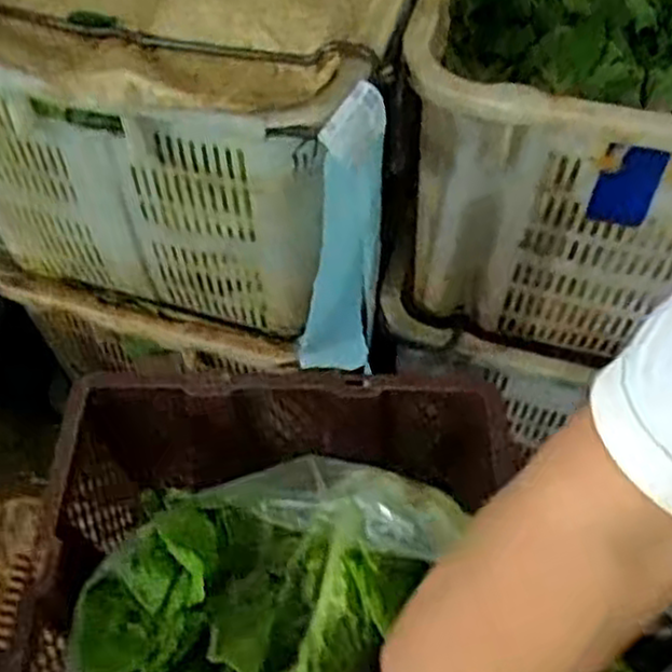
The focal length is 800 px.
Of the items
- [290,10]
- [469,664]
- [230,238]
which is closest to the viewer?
[469,664]

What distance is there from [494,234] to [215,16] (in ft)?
1.131

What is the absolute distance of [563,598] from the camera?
0.320 metres

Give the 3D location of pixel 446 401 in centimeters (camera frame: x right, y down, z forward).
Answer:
(8.7, 5.1, 65.2)

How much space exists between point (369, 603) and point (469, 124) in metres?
0.408

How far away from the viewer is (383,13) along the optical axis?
699 millimetres

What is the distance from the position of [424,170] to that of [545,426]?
0.411 m

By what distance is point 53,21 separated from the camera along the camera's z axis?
27.43 inches

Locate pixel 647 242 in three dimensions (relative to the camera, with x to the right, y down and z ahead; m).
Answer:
(0.285, -0.087, 0.753)

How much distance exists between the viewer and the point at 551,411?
39.11 inches

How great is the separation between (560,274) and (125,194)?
0.438 meters

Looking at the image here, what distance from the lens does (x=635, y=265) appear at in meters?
0.779

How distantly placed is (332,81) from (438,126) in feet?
0.393

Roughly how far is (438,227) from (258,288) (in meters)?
0.199

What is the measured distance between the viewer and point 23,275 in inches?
36.72

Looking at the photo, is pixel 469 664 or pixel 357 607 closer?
pixel 469 664

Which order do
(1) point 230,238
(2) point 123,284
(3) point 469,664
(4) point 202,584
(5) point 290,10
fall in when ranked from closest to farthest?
(3) point 469,664 → (4) point 202,584 → (5) point 290,10 → (1) point 230,238 → (2) point 123,284

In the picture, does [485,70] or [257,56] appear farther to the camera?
[485,70]

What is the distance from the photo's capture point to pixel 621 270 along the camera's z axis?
30.99 inches

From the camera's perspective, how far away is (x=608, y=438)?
299mm

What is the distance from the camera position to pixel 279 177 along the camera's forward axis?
2.311 ft

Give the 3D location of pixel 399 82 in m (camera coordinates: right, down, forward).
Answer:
(0.056, -0.223, 0.697)
